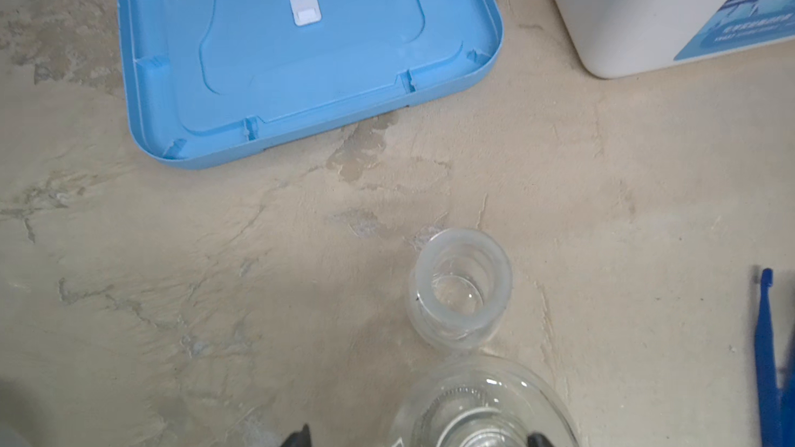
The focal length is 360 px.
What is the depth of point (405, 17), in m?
0.255
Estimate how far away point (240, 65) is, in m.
0.248
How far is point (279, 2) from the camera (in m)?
0.262
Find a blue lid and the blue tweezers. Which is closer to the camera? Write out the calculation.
Blue lid: at (283, 38), depth ≈ 25.3 cm
Blue tweezers: at (783, 405), depth ≈ 18.1 cm
Depths: 18.1 < 25.3
Answer: blue tweezers
